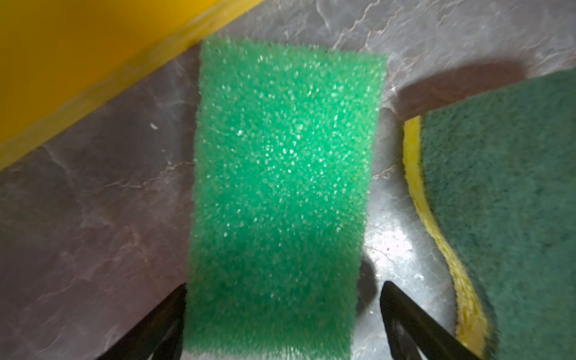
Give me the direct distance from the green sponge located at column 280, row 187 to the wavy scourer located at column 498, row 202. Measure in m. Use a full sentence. From the green sponge located at column 280, row 187 to the wavy scourer located at column 498, row 202 it is 0.081 m.
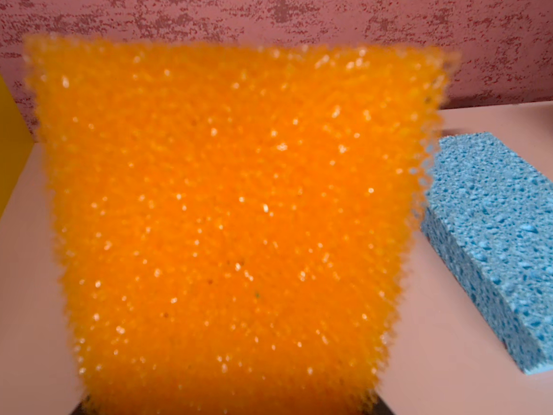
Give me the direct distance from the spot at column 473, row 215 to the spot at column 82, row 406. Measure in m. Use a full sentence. From the spot at column 473, row 215 to the spot at column 82, row 406 it is 0.178 m.
